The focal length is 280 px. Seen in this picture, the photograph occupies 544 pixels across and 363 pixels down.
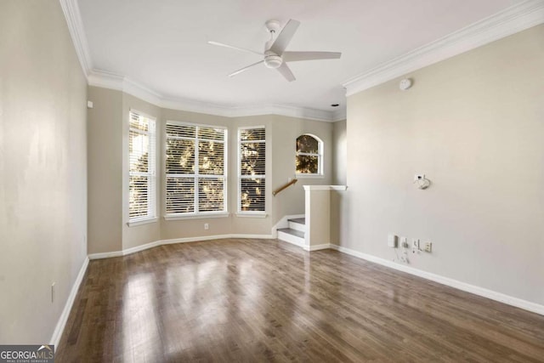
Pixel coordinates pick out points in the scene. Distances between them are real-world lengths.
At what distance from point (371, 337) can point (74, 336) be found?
2.44 meters

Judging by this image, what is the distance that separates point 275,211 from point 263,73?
298 cm

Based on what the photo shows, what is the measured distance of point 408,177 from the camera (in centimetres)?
386

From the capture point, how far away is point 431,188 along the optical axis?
3.58 m

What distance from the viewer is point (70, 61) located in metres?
2.91

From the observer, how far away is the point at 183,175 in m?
5.74

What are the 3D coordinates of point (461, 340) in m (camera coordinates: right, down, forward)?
(1.52, 1.28, 2.21)

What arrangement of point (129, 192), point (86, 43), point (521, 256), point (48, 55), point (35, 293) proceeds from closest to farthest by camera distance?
point (35, 293), point (48, 55), point (521, 256), point (86, 43), point (129, 192)

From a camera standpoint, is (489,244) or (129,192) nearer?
(489,244)

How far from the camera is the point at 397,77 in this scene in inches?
159

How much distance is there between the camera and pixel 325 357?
6.54 feet

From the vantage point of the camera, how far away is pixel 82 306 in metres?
2.80

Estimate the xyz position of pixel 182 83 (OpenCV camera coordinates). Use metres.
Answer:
(-1.56, -1.70, 4.81)

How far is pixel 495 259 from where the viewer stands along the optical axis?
2.97 metres

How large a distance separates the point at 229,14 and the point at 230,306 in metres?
2.99

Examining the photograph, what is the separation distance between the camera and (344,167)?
6785 millimetres

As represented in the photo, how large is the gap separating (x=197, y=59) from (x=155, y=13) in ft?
3.44

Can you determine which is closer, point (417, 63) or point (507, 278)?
point (507, 278)

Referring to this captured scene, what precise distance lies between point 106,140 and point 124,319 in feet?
9.93

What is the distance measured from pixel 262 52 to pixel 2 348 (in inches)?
142

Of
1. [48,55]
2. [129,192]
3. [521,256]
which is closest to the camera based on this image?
[48,55]

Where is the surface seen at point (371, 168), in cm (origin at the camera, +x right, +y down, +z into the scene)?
(160, -21, 446)
